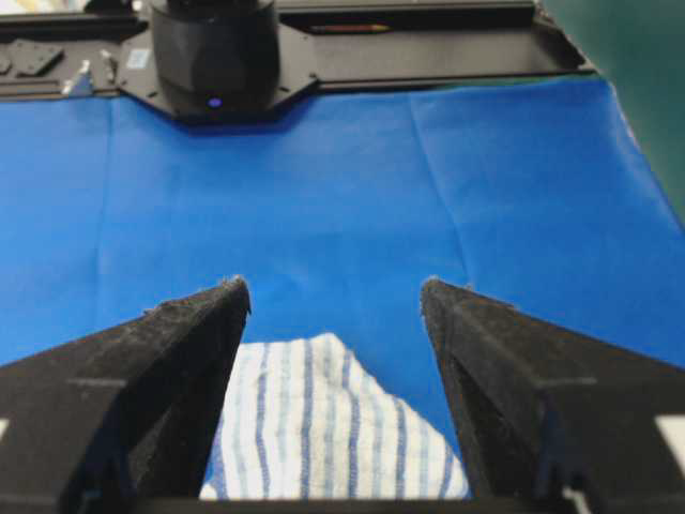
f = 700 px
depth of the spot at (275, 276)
52.0 centimetres

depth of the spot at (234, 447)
37.1 centimetres

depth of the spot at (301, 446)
35.7 centimetres

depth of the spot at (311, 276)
52.1 centimetres

